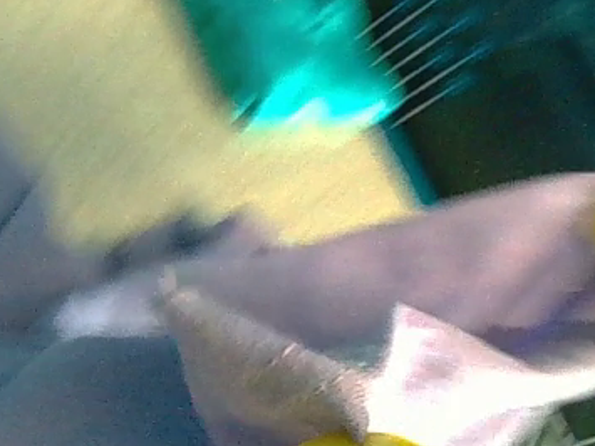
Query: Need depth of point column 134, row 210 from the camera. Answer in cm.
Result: Roughly 41.3 cm
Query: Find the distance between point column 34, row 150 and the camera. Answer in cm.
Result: Roughly 38.0 cm
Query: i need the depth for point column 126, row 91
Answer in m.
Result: Roughly 0.455 m
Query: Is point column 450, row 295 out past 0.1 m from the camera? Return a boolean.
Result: True
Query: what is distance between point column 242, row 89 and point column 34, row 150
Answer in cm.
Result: Roughly 18.0 cm
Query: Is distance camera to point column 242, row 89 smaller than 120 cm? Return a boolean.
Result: True
